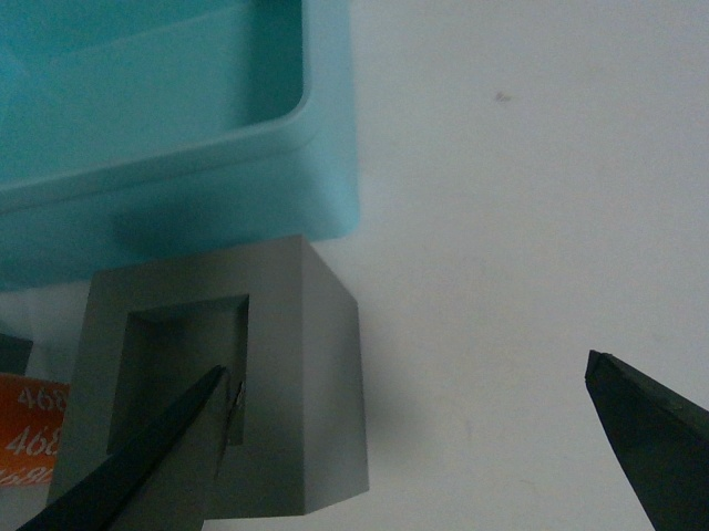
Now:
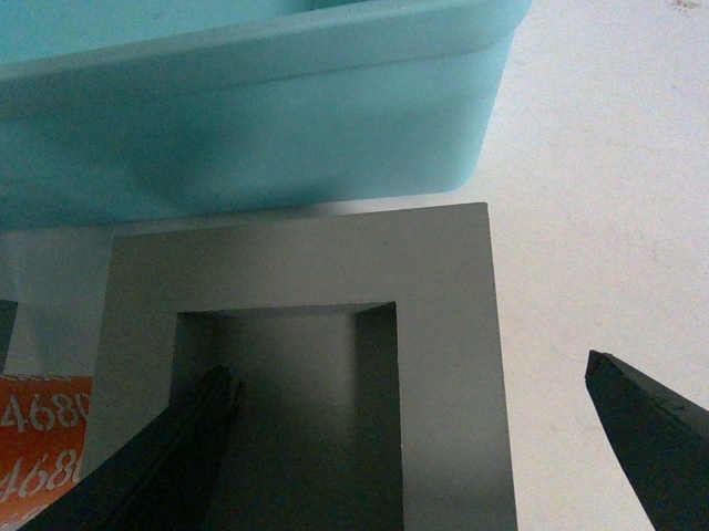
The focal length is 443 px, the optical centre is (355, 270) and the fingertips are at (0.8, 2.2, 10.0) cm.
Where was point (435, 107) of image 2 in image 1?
[294, 182]
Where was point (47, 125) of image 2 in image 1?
[62, 208]
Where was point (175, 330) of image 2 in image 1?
[126, 323]
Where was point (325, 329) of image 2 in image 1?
[222, 321]
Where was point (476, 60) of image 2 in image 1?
[302, 154]
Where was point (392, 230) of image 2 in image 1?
[250, 253]
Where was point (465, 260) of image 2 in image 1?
[288, 267]
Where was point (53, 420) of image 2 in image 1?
[52, 405]
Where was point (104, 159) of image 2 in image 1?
[98, 227]
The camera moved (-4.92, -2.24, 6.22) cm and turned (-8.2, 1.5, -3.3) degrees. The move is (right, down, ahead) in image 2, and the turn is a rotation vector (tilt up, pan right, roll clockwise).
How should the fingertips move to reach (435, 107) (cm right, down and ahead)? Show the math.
In image 1: (294, 182)
Lens distortion: small
With the camera's turn undone = (294, 182) rotated by (8.2, -1.5, 3.3) degrees = (287, 109)
Parallax in x = 287 − 435 = -148 px
Pixels from centre = 287 − 355 = -68 px
Depth = (focal length × move right − pixels from centre × move ahead) ÷ parallax = (443 × (-4.92) − (-68) × 6.22) ÷ (-148) = (-2179.56 − (-422.96)) ÷ (-148) = -1756.6 ÷ (-148) = 11.9 cm
Right of the camera = (x − centre x) × depth ÷ focal length = (435 − 355) × 11.9 ÷ 443 = 2.1 cm
Down from the camera = (y − centre y) × depth ÷ focal length = (107 − 270) × 11.9 ÷ 443 = -4.4 cm
From the fingertips = (right, down, depth) − fingertips = (2.1, -4.4, 11.9) − (0.8, 2.2, 10.0) = (1.3, -6.6, 1.9) cm
Between the fingers? no
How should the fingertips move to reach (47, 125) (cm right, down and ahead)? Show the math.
In image 1: (62, 208)
Lens distortion: small, but the shift is too small to rely on once the turn is undone
Depth by eye ≈ 11.6 cm
Right of the camera ≈ -8.2 cm
Down from the camera ≈ -3.9 cm
From the fingertips = (right, down, depth) − fingertips = (-8.2, -3.9, 11.6) − (0.8, 2.2, 10.0) = (-9.0, -6.1, 1.6) cm
Between the fingers? no
